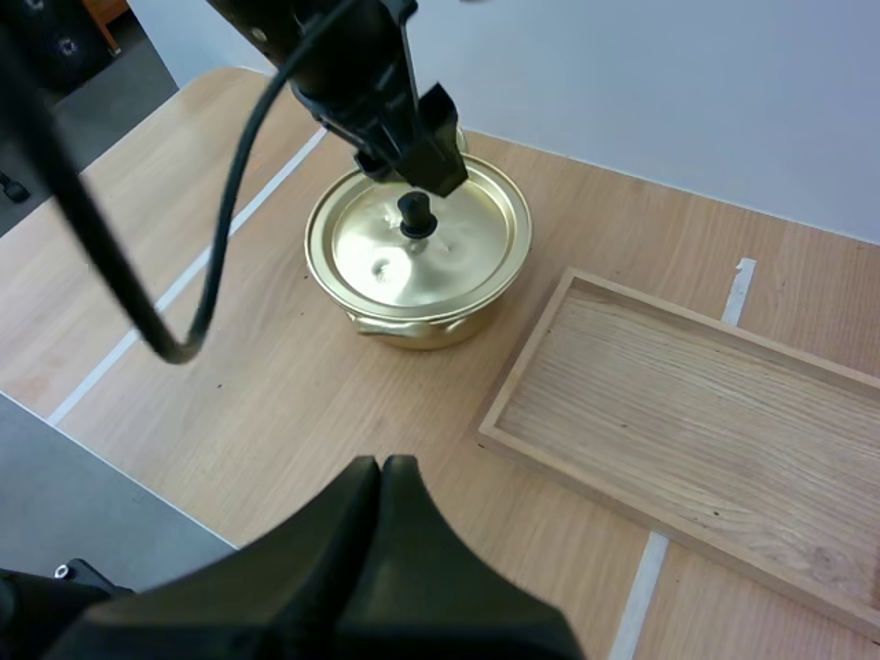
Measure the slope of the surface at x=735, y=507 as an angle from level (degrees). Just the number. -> 1
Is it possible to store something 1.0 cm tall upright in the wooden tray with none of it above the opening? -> Yes
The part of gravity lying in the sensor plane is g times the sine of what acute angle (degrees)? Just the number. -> 33
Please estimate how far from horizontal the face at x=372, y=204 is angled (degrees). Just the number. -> 9
